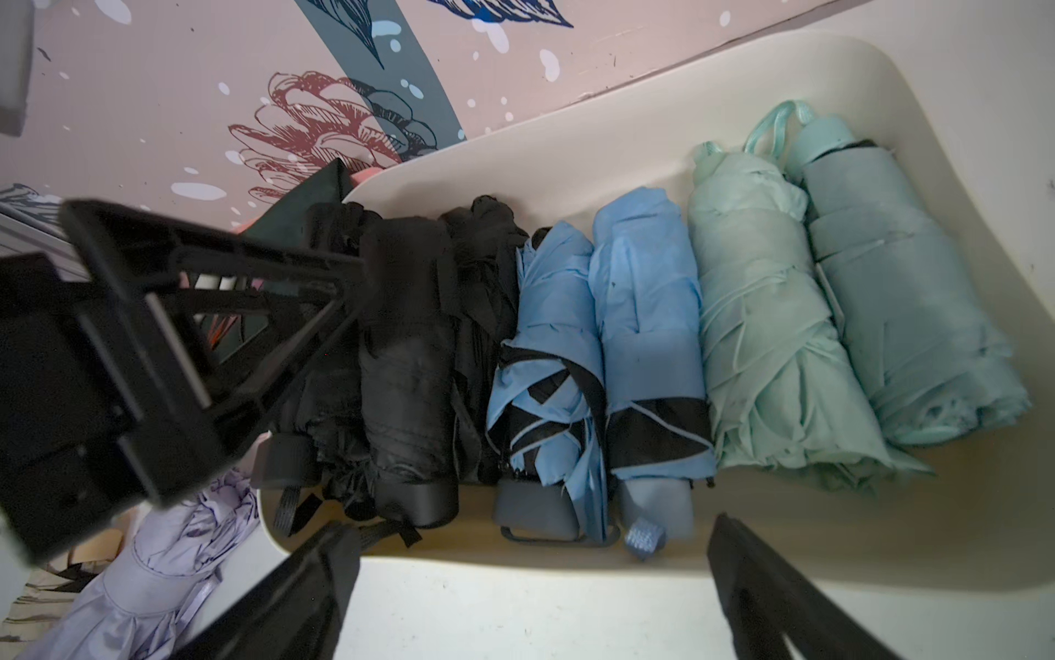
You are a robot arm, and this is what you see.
To fit around the blue umbrella at pixel (643,264), the fingers should spread 1.8 inches.
Lengthwise, the blue umbrella at pixel (643,264) comes in at around 6.5 inches.
